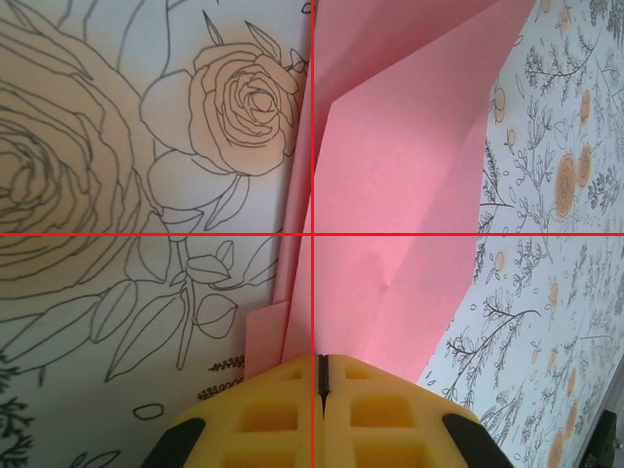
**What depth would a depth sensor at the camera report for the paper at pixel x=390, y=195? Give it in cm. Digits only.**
10.1

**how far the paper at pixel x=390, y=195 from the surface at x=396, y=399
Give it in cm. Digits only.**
5.2

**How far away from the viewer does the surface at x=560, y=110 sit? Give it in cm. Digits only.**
20.6

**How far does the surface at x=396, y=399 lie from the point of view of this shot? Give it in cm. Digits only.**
6.9

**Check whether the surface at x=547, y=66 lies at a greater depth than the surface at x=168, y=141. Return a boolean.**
true

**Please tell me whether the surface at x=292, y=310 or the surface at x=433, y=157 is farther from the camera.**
surface at x=433, y=157

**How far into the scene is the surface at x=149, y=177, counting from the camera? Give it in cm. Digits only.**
6.5

